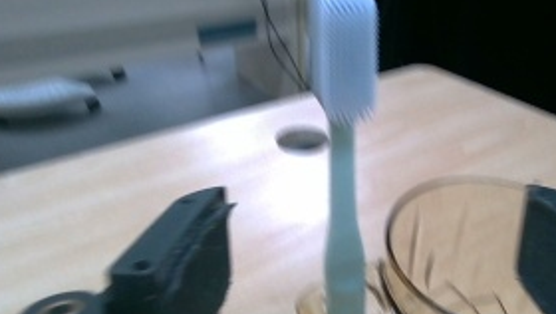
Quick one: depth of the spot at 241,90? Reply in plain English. The spot at 241,90 sits about 82.8 inches away.
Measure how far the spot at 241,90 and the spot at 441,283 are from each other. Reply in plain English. Roughly 77.0 inches in a straight line.
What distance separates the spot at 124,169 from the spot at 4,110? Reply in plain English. 67.5 inches
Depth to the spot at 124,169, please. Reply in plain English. 15.1 inches, roughly.
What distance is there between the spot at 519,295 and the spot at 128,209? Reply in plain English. Best guess: 10.7 inches.
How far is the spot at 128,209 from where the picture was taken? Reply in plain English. Looks like 13.2 inches.
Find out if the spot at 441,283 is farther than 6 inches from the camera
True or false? True.
